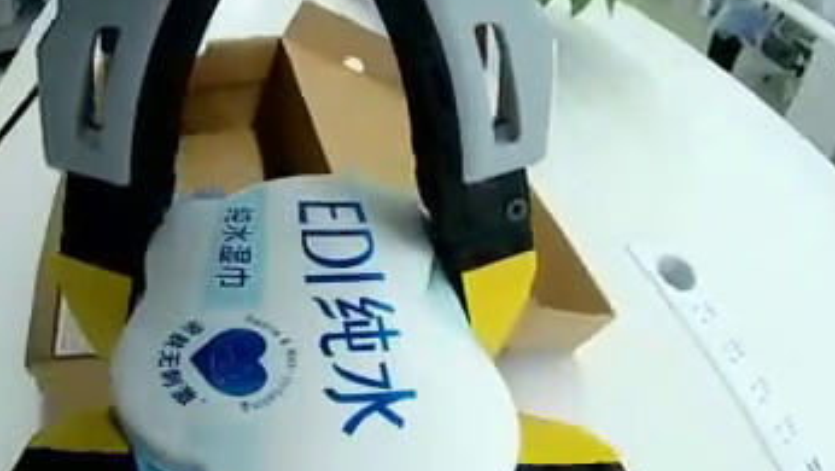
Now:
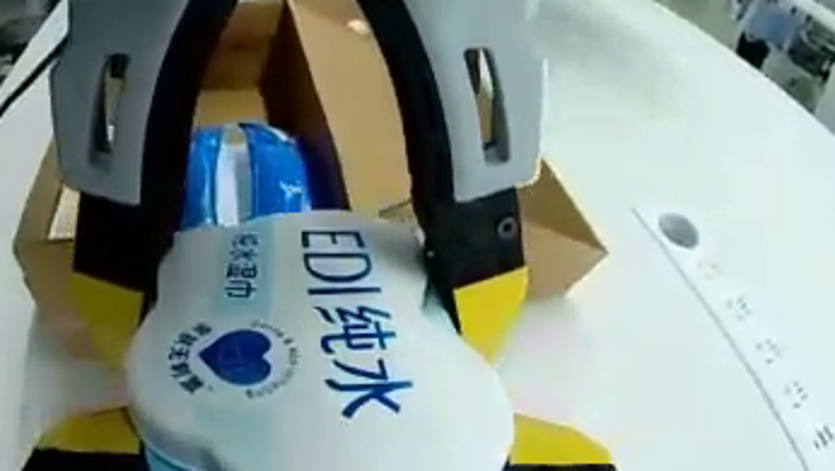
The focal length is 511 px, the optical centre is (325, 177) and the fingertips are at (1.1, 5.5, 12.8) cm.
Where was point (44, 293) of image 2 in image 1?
[51, 388]
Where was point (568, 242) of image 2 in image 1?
[573, 315]
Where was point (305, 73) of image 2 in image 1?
[300, 109]
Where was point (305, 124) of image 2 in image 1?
[301, 162]
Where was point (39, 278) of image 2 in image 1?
[54, 386]
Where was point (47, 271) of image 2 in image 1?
[62, 380]
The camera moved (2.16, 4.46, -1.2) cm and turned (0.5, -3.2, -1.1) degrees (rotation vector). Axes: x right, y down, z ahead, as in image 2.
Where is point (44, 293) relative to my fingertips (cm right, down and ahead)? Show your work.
In image 1: (51, 388)
Lens distortion: too large to triangulate
Depth by eye ≈ 20.7 cm
Right of the camera ≈ -13.0 cm
Down from the camera ≈ 5.4 cm
From the fingertips = (right, down, depth) − fingertips = (-13.0, 5.4, 20.7) − (1.1, 5.5, 12.8) = (-14.1, -0.1, 7.9) cm
Between the fingers? no
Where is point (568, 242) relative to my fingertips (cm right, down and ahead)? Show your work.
In image 1: (573, 315)
Lens distortion: too large to triangulate
Depth by eye ≈ 24.4 cm
Right of the camera ≈ 12.7 cm
Down from the camera ≈ 3.4 cm
From the fingertips = (right, down, depth) − fingertips = (12.7, 3.4, 24.4) − (1.1, 5.5, 12.8) = (11.6, -2.1, 11.6) cm
Between the fingers? no
